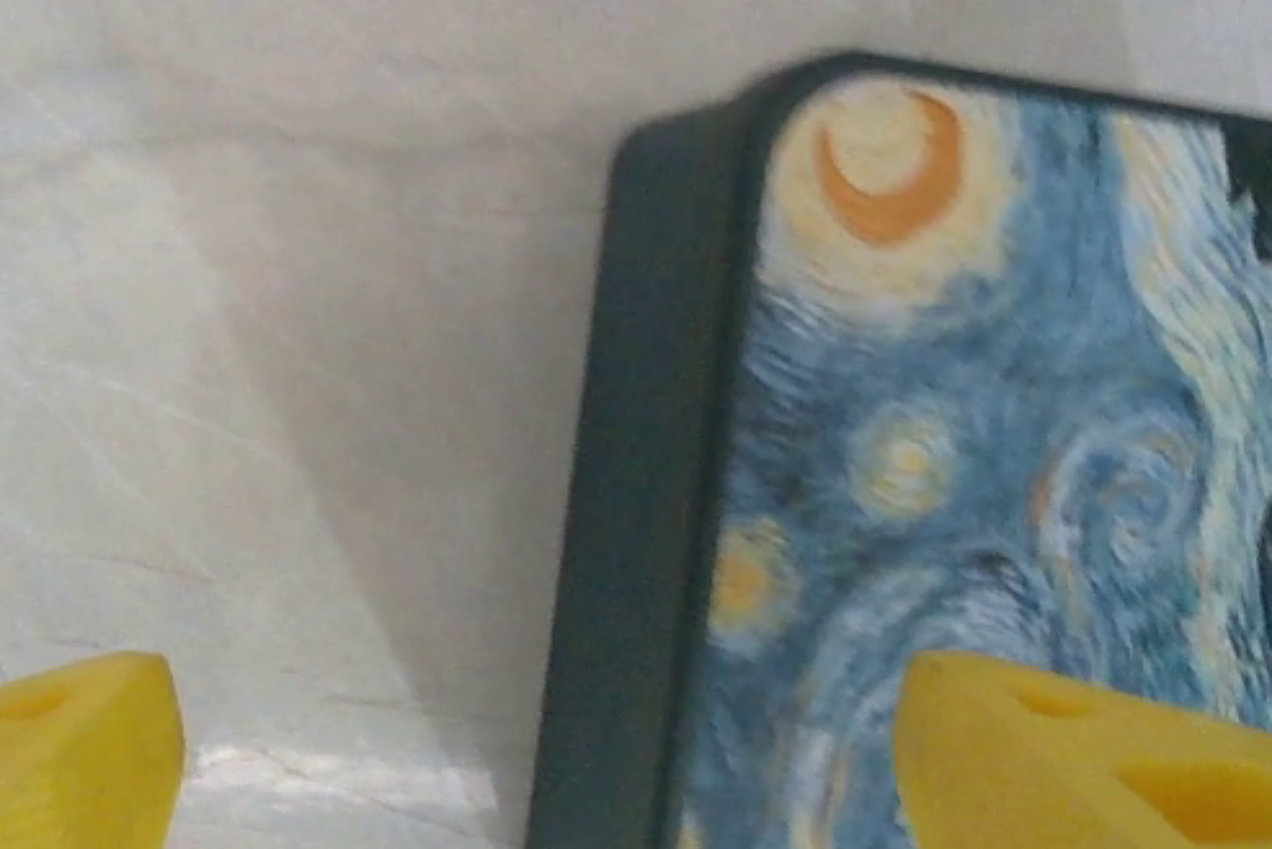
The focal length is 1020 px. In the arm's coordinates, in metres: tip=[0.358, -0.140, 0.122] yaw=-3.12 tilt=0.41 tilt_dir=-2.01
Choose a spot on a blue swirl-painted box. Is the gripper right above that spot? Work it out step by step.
Blue swirl-painted box: at (1010, 476)
Going straight down, the gripper lands at: (429, 461)
Offset right in the picture ≈ 0.068 m
Offset up in the picture ≈ 0.012 m
Picture right, in the arm's axes = (cos(yaw), sin(yaw)) = (cos(-3.12), sin(-3.12)) = (-1.000, -0.022)
Picture up, in the arm's axes = (-sin(yaw), cos(yaw)) = (0.022, -1.000)
Move = offset right * picture right + offset up * picture up = 0.068 * (-1.000, -0.022) + 0.012 * (0.022, -1.000) = (-0.068, -0.013) m
New position = tip + move = (0.358, -0.140) + (-0.068, -0.013) = (0.290, -0.153) m
Length of the move = sqrt((-0.068)^2 + (-0.013)^2) = 0.069 m
Lined up (within 0.02 m)? 0.069 >= 0.02, so no
